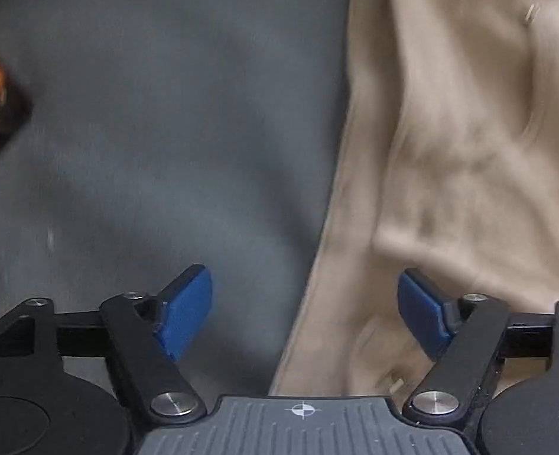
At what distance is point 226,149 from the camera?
0.608ft

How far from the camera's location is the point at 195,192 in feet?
0.59

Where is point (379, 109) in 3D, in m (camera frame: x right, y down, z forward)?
(0.047, -0.054, 0.198)

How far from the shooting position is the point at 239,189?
18.2 centimetres

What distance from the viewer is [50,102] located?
0.18 m

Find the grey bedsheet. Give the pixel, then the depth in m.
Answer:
(155, 77), 0.190 m

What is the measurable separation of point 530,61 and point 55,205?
259 millimetres

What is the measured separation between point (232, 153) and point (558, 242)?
6.45 inches

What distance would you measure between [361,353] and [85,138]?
0.484ft

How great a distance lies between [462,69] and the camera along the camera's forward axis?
8.16 inches

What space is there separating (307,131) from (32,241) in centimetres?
13.0

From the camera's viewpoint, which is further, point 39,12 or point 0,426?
point 39,12

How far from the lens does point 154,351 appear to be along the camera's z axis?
0.08 m

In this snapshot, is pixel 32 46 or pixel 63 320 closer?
pixel 63 320

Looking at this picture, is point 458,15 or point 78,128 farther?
point 458,15

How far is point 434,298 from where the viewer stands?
10.6 cm

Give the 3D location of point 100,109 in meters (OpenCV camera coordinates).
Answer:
(-0.081, -0.051, 0.184)

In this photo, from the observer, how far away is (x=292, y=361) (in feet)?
0.54
